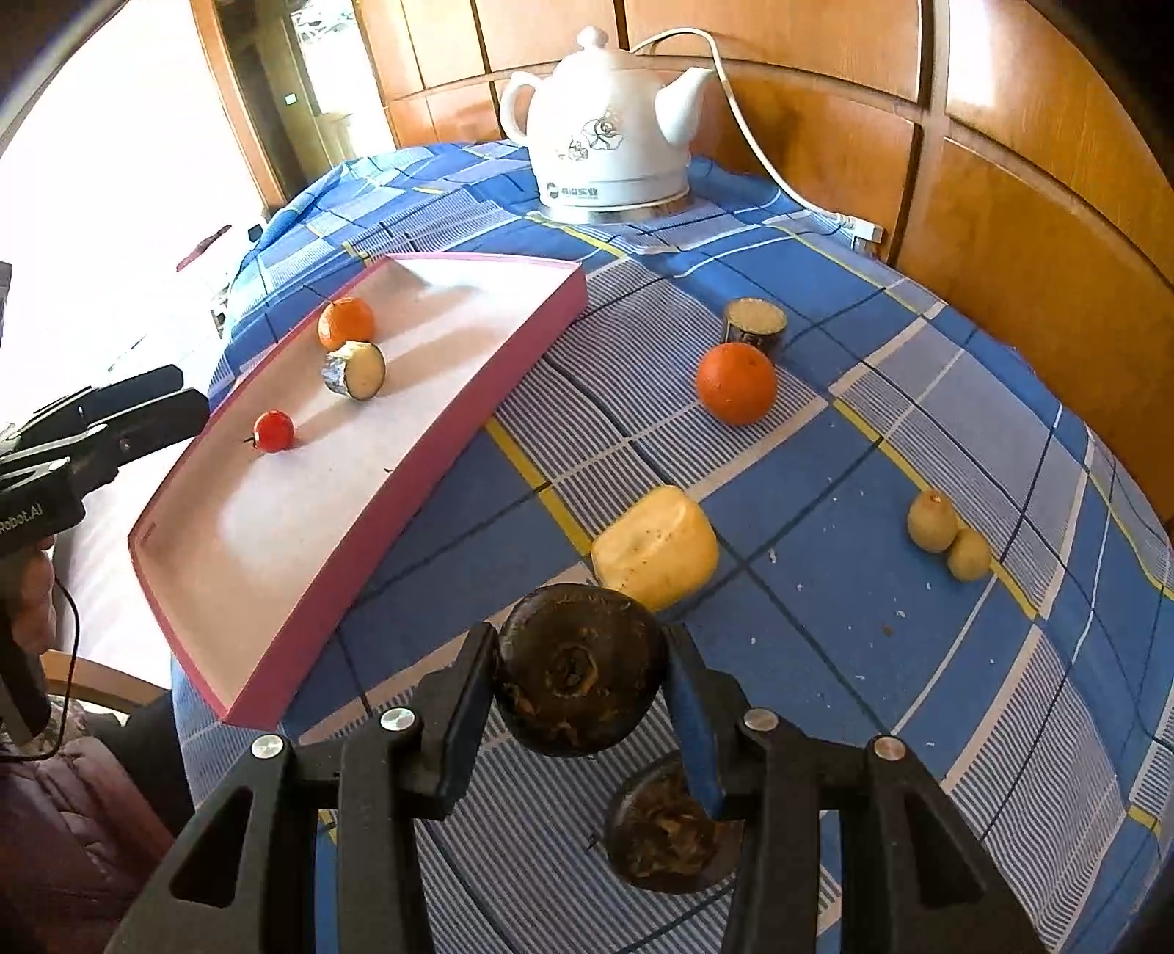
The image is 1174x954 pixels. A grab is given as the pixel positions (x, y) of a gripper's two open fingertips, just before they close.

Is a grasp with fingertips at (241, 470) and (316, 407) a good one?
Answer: Yes

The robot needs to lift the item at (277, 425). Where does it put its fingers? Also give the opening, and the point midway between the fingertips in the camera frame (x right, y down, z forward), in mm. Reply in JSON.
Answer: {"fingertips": [[252, 456], [305, 424]], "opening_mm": 42, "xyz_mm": [-182, -44, 228]}

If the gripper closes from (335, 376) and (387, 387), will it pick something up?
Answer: Yes

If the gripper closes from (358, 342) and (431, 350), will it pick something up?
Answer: No

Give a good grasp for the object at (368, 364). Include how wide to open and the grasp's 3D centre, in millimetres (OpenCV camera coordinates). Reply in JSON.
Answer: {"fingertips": [[327, 422], [385, 346]], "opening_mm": 65, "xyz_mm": [-132, -79, 241]}

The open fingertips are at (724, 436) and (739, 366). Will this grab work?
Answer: Yes

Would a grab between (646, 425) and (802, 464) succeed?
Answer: No

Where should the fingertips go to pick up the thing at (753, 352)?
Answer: [[666, 429], [790, 374]]

